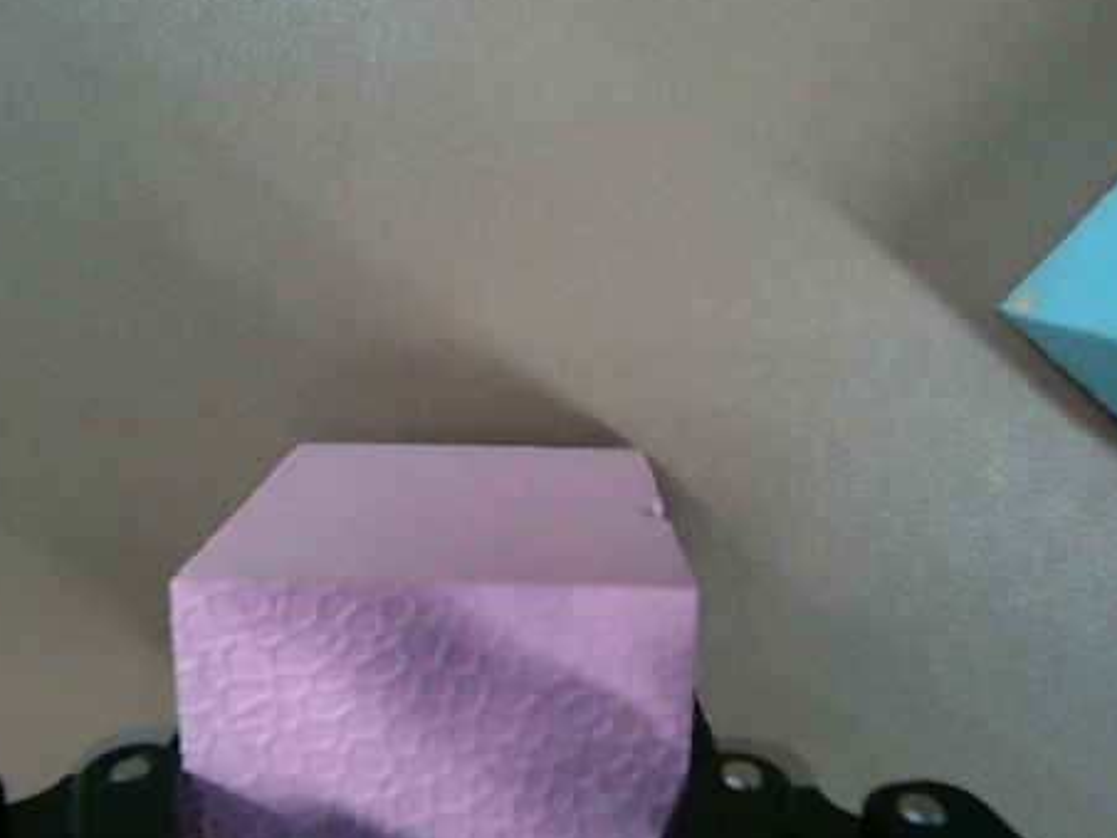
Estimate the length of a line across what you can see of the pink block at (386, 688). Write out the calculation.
True span ~ 5.8 cm
Endpoints: (179, 688), (690, 688)
Apparent span = 690 - 179 = 511 px
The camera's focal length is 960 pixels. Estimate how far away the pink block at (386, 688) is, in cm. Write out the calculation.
Depth = focal length * true span / apparent span = 960 * 5.8 / 511 = 10.9 cm
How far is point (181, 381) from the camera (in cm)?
17.4
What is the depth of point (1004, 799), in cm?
17.6
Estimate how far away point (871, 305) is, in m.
0.165
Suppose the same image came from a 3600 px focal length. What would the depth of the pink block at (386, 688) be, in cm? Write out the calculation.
Depth = focal length * true span / apparent span = 3600 * 5.8 / 511 = 40.9 cm
